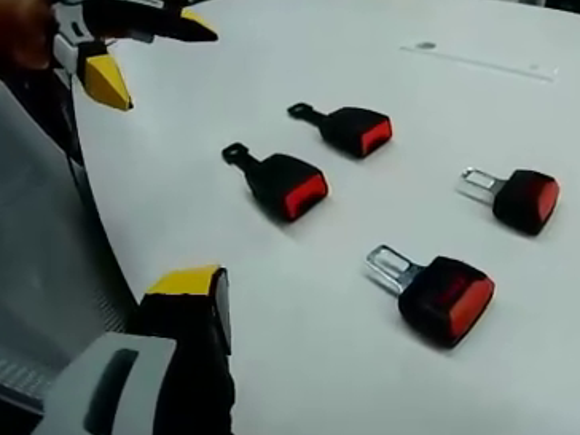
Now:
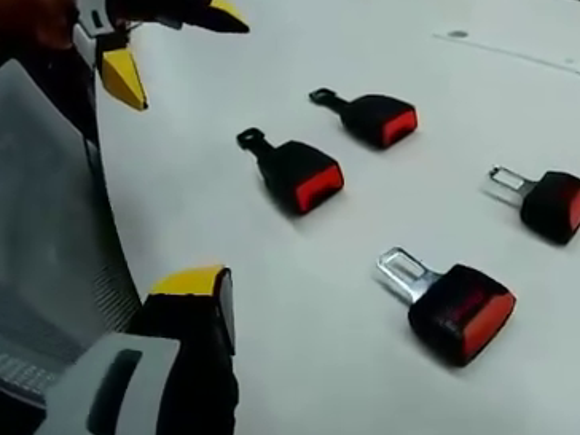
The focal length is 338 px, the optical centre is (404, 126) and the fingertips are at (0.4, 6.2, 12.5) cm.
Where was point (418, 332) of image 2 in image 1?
[408, 319]
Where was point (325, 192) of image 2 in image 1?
[312, 199]
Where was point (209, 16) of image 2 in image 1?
[180, 27]
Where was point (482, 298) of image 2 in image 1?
[463, 285]
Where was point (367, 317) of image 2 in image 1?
[358, 310]
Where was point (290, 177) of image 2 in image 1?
[278, 187]
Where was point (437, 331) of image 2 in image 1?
[425, 317]
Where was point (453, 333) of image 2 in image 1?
[440, 318]
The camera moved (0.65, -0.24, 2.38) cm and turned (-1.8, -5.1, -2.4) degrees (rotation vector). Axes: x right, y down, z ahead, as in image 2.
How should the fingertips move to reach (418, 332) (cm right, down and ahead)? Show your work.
In image 1: (408, 319)
Lens distortion: too large to triangulate
Depth ≈ 17.2 cm
Right of the camera ≈ 0.8 cm
Down from the camera ≈ 12.2 cm
From the fingertips = (right, down, depth) − fingertips = (0.8, 12.2, 17.2) − (0.4, 6.2, 12.5) = (0.4, 6.0, 4.7) cm
Would the fingertips close on that exact spot? no
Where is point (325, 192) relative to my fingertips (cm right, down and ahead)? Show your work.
In image 1: (312, 199)
Lens distortion: too large to triangulate
Depth ≈ 27.3 cm
Right of the camera ≈ -6.6 cm
Down from the camera ≈ 5.5 cm
From the fingertips = (right, down, depth) − fingertips = (-6.6, 5.5, 27.3) − (0.4, 6.2, 12.5) = (-7.0, -0.7, 14.8) cm
Would the fingertips close on that exact spot? no
